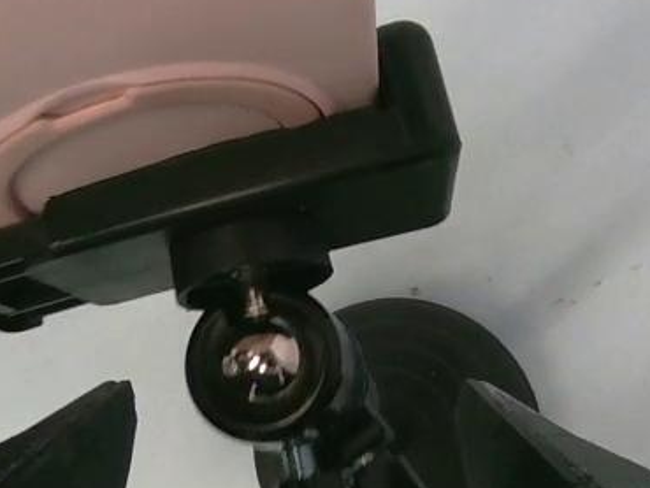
Query: Is the surface at [529, 351] in front of the surface at [304, 336], as seen from the camera? Answer yes or no.
Result: no
Query: Is the surface at [385, 253] nearer the camera than the surface at [4, 162] is? Answer yes or no.
Result: no
Query: Which is further off, the surface at [440, 422] or the surface at [361, 443]? Answer in a sentence.
Result: That would be the surface at [440, 422].
Query: the depth at the surface at [246, 315]? Tell me briefly.
Result: About 0.115 m from the camera.
Query: distance the surface at [529, 351] and the surface at [246, 315]
Tell me briefly.
Result: Around 0.185 m.
Query: Please give distance of the surface at [440, 422] from the surface at [361, 443]. Tell me briefly.
Result: About 0.141 m.
Query: How far would I have to move to get from the surface at [304, 336] to the surface at [385, 253] in a straight line? Tell me briefly.
Result: roughly 0.187 m
